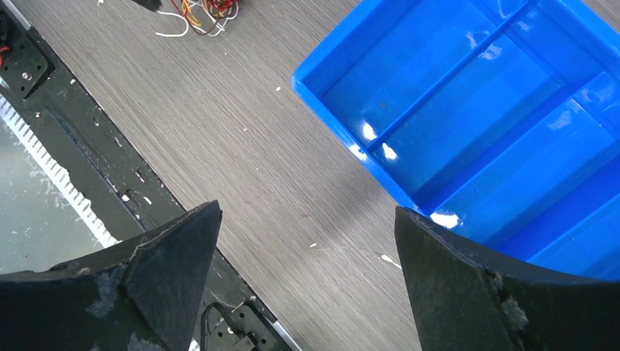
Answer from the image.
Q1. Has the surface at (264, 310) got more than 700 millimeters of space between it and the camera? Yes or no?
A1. No.

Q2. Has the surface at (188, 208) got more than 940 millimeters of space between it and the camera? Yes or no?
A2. No.

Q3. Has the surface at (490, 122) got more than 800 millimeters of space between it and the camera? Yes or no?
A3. No.

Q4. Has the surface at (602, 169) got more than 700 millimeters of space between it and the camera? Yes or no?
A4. No.

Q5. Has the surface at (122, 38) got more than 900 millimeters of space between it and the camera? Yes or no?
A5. No.

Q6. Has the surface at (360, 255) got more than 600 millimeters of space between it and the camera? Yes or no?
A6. No.

